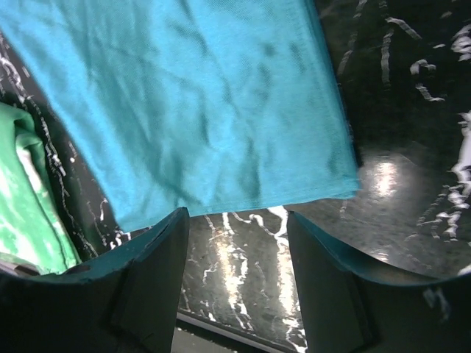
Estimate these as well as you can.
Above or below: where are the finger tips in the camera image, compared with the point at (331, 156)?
Below.
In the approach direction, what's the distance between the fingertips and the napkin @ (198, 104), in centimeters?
About 9.2 centimeters.
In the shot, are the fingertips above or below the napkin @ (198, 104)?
Below.
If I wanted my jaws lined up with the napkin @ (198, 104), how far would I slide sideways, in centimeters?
Left: 2.6 centimeters.
